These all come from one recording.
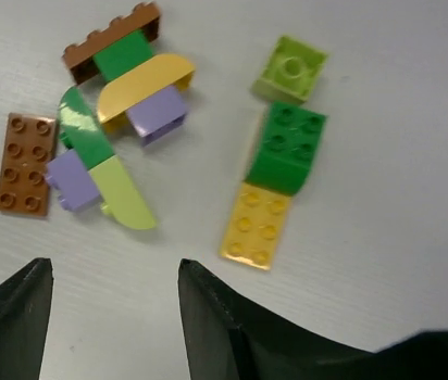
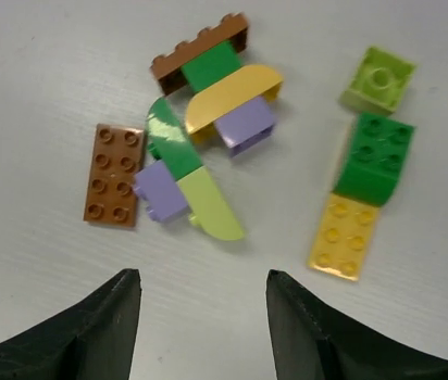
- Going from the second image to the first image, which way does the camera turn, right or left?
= right
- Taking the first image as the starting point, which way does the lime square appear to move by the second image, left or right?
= right
